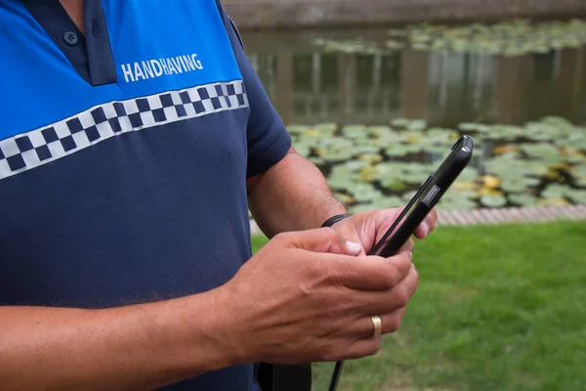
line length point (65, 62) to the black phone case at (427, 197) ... 270 mm
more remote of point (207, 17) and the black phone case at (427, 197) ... point (207, 17)
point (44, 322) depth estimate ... 660 mm
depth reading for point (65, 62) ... 720 mm
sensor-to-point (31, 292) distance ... 697 mm
